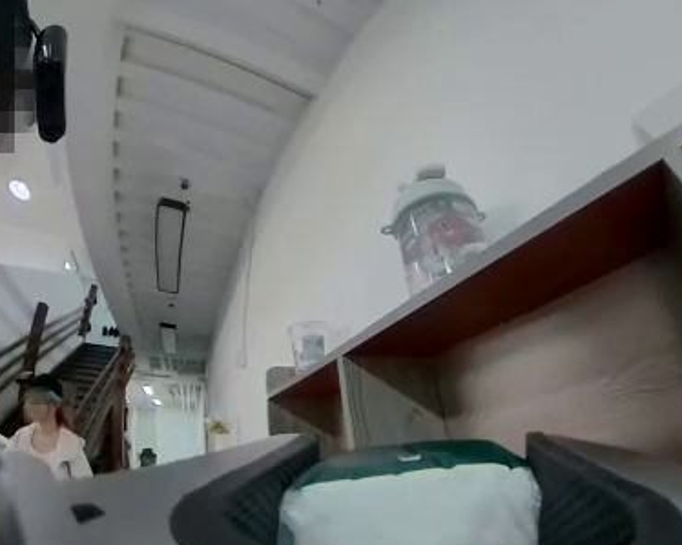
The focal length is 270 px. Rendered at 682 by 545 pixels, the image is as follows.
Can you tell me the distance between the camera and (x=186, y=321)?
12.548 ft

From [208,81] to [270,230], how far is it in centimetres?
96.3

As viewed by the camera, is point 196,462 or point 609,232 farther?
point 609,232

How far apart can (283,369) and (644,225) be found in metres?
0.577

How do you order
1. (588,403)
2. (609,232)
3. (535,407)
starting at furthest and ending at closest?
(535,407) → (588,403) → (609,232)

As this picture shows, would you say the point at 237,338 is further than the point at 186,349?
No

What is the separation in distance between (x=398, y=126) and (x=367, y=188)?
14.8 cm

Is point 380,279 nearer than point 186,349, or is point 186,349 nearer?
point 380,279

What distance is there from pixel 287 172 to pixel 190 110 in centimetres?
80.1

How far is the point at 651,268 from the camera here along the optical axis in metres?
0.131

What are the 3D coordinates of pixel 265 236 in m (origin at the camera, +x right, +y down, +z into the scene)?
(-0.419, -0.202, 1.566)

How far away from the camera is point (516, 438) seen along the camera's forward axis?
20.2 centimetres

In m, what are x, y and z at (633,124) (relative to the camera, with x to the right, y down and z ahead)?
(0.264, -0.157, 0.156)

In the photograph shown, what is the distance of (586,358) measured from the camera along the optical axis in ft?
0.543

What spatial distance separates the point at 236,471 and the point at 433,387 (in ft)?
0.979

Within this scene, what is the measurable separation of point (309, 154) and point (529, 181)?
3.393 feet

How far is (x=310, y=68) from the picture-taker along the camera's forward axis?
1.231 metres

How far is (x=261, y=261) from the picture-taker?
1.489 m

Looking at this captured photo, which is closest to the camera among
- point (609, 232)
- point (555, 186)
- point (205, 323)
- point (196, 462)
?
point (196, 462)

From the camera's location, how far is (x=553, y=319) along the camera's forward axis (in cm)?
20.1

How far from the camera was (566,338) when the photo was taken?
0.186 m

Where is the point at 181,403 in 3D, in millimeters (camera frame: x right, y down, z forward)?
(-2762, 2071, 4227)

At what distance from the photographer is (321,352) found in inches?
20.16
